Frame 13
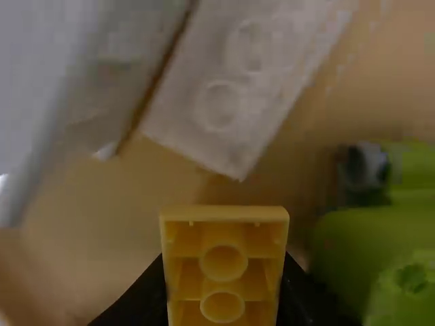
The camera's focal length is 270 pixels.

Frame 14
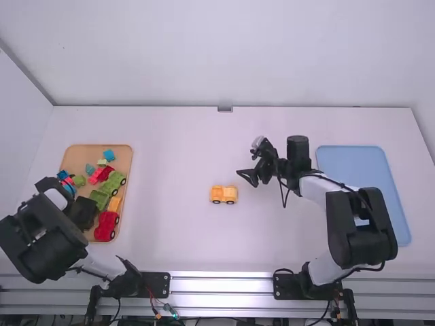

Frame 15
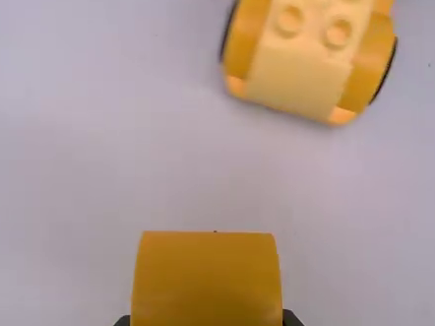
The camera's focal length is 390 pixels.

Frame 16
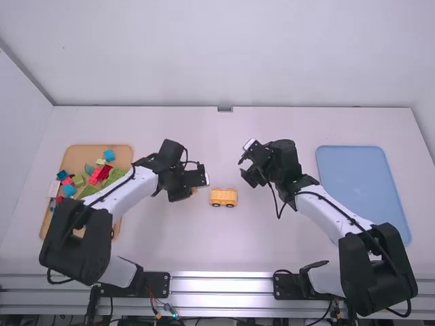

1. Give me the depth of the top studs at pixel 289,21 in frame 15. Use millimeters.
125 millimetres
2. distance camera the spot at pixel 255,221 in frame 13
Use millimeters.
70 millimetres
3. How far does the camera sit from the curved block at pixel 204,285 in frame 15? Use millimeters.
80 millimetres
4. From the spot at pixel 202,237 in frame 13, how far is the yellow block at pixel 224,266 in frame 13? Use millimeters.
10 millimetres
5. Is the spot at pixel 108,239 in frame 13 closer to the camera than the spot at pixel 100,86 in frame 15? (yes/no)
Yes
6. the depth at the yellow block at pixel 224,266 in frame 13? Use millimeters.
74 millimetres
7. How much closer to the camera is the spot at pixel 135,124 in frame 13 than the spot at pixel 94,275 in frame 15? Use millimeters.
89 millimetres
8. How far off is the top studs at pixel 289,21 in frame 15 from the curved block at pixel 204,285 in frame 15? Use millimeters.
87 millimetres
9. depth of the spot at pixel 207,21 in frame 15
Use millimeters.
167 millimetres
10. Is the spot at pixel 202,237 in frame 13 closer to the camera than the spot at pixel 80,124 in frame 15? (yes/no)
Yes
